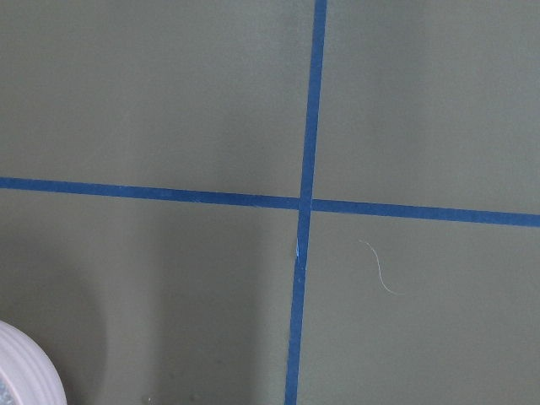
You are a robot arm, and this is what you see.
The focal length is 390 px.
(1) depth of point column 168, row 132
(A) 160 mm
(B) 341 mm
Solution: (B) 341 mm
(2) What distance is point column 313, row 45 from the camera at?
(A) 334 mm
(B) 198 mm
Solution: (A) 334 mm
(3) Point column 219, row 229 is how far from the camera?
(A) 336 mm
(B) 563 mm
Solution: (A) 336 mm
